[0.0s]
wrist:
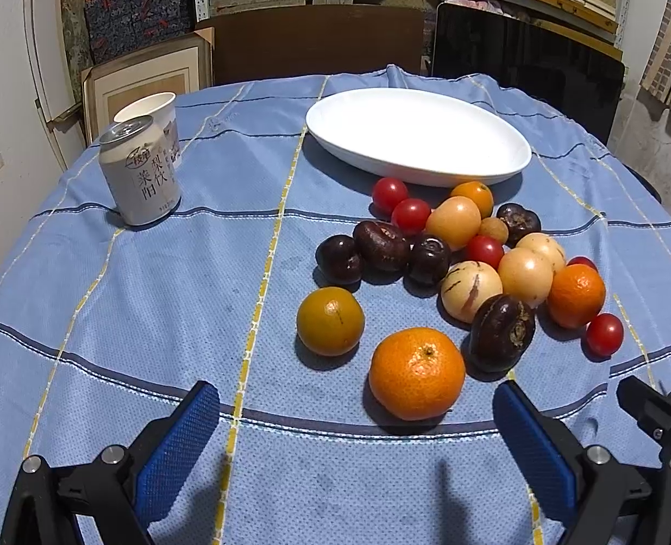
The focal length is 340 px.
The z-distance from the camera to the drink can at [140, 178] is 24.1 centimeters.
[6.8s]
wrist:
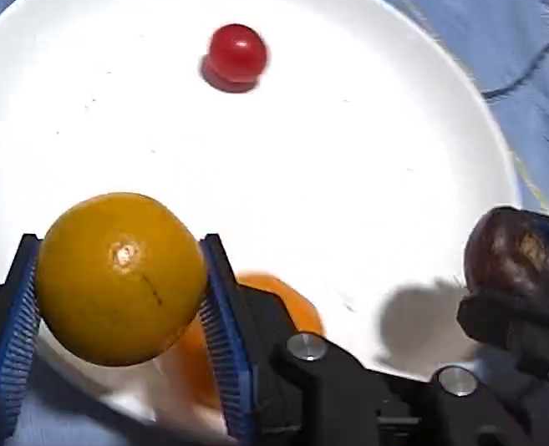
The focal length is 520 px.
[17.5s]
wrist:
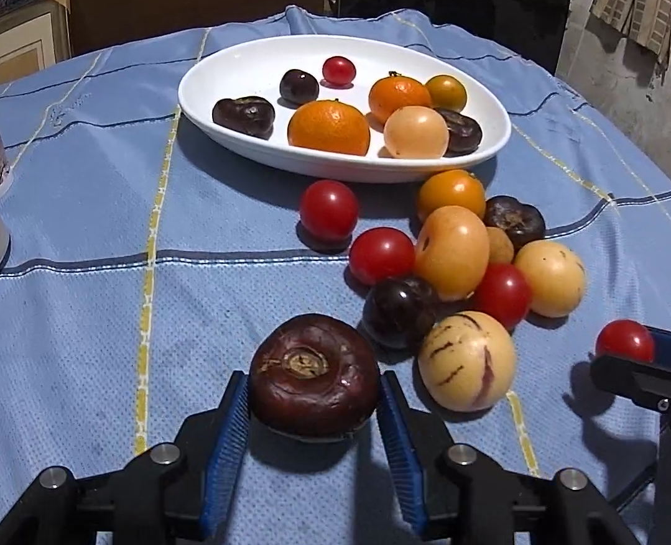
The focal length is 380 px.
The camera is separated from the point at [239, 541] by 10.7 centimeters.
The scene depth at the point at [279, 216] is 20.9 centimeters.
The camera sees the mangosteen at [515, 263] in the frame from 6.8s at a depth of 14.6 centimeters.
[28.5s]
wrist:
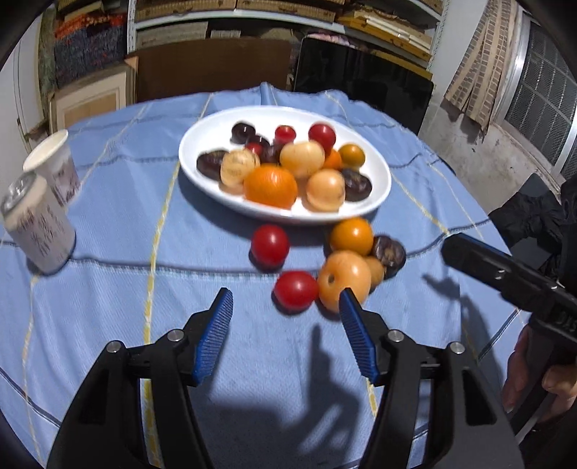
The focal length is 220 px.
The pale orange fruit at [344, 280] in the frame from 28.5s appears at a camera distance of 14.3 centimeters.
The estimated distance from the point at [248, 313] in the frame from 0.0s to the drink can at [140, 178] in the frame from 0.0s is 15.6 centimeters.
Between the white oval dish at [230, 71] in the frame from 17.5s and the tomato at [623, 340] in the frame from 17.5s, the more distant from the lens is the white oval dish.
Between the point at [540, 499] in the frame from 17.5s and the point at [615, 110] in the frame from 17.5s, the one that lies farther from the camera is the point at [615, 110] in the frame from 17.5s.
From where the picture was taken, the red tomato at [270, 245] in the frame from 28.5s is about 16.3 centimeters away.
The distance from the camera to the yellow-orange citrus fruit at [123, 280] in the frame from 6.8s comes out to 9.3 centimeters.
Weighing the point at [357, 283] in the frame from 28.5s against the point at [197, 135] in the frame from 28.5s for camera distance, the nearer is the point at [357, 283] in the frame from 28.5s.
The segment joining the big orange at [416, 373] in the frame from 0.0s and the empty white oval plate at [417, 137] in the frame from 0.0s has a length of 32.0 centimeters.
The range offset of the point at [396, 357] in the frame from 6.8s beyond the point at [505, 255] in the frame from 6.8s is 5.3 centimeters.
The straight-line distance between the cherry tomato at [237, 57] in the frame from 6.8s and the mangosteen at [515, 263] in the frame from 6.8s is 15.6 centimeters.
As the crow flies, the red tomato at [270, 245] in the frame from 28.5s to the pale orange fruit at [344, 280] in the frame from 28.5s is 5.9 centimeters.
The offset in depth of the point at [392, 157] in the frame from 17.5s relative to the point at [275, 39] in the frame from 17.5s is -8.6 centimeters.
